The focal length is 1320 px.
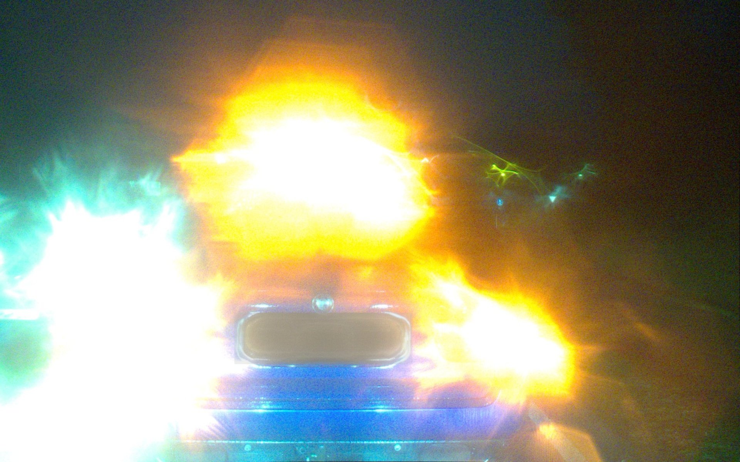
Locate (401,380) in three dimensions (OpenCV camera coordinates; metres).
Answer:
(0.13, 0.61, 5.24)

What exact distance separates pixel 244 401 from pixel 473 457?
3.05ft

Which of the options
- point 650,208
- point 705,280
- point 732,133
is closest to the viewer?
point 705,280

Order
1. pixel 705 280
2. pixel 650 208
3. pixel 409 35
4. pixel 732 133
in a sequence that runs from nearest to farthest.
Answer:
pixel 409 35, pixel 705 280, pixel 732 133, pixel 650 208

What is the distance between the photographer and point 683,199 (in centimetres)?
3407

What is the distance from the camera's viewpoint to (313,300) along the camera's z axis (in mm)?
5287

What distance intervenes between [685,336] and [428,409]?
9.60 m

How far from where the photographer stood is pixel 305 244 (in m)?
5.30

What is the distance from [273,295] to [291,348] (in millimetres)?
223

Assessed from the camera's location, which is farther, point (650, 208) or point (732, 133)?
point (650, 208)

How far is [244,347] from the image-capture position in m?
5.29

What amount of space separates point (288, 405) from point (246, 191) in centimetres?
87

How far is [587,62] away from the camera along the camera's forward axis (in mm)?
48298

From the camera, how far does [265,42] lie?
5.27 meters

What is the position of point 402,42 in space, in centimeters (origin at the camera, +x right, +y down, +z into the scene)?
(14, -73, 527)

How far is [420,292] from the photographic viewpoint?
5262 mm

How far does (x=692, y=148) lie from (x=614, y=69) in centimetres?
761

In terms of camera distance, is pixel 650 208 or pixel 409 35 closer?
pixel 409 35

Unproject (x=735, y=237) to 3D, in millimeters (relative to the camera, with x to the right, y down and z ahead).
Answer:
(7750, 241, 27832)

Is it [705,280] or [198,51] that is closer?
[198,51]

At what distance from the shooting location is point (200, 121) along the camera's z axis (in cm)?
542

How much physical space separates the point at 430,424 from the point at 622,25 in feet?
107

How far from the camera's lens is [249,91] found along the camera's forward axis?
5.34m
